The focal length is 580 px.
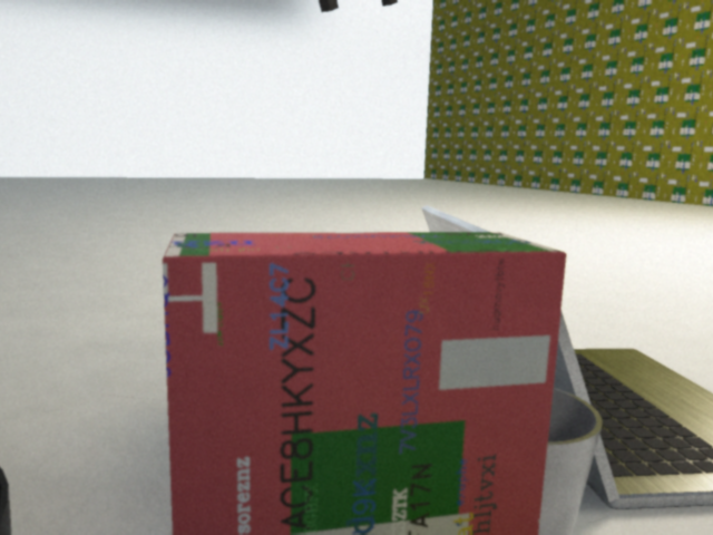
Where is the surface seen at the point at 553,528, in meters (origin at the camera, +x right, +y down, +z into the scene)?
(0.106, 0.142, 0.317)

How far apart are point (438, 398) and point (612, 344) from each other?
0.645 m

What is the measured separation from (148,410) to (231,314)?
400mm

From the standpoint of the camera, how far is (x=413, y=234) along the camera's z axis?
263 millimetres

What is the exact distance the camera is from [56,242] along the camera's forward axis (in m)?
1.458

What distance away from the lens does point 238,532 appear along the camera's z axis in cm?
22.0

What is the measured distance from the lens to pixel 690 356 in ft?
2.477

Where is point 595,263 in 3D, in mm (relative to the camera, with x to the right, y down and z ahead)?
(567, -10, 1389)

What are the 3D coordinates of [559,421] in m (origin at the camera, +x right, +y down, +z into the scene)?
(0.127, 0.096, 0.365)

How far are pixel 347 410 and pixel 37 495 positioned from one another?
0.316m

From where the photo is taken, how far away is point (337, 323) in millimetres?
213

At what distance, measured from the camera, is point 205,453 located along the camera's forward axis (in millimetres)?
211

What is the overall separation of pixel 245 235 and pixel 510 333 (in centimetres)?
11.5

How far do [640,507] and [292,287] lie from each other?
353 mm

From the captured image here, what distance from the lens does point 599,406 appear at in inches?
22.27

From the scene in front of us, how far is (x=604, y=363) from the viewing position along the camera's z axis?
2.237ft

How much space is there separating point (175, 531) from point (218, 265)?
0.331 ft

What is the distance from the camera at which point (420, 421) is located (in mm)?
229

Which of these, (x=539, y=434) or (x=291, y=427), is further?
(x=539, y=434)
